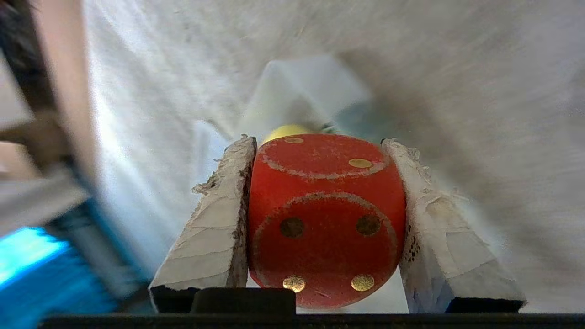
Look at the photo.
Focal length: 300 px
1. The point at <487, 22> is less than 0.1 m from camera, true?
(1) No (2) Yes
(1) No
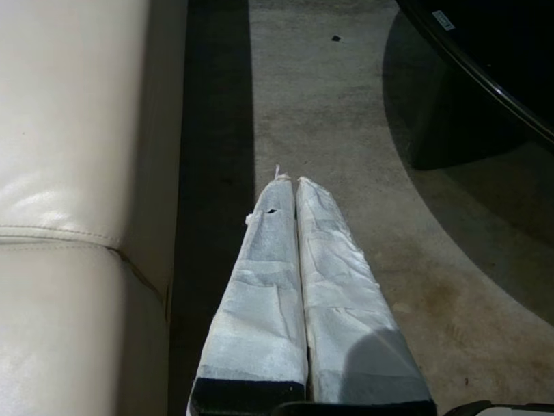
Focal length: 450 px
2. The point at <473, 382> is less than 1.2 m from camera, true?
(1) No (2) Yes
(2) Yes
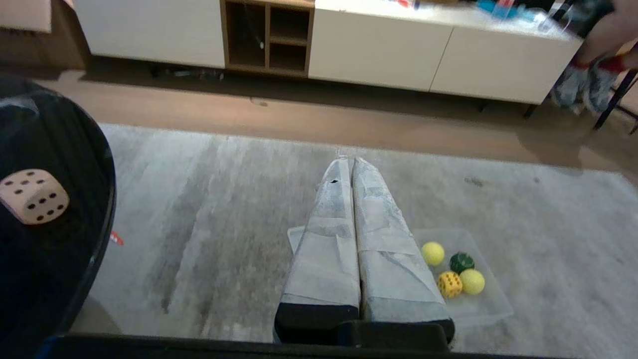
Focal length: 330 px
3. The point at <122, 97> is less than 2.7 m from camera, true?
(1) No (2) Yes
(2) Yes
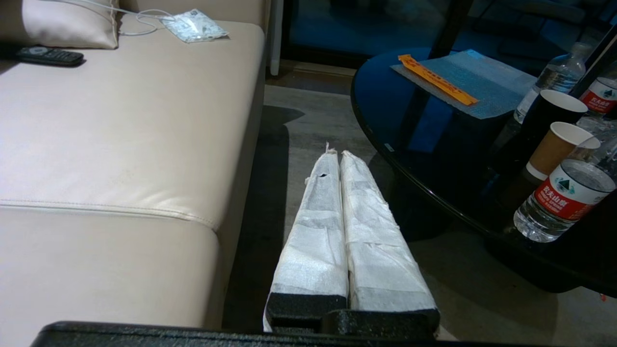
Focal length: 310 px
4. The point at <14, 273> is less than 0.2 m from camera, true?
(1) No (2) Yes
(1) No
